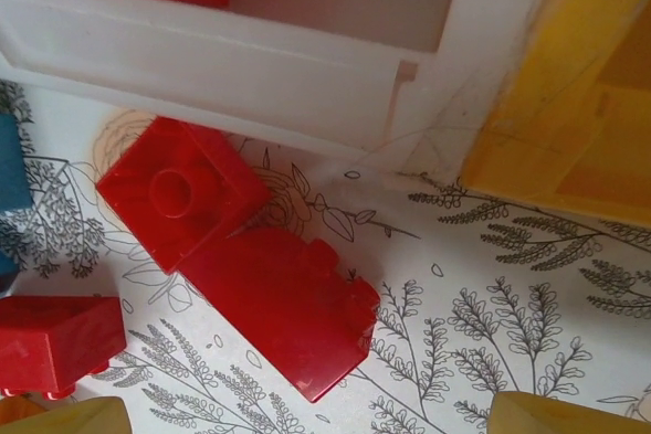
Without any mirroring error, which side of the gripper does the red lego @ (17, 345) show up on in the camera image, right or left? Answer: left
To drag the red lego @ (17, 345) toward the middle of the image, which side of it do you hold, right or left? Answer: right
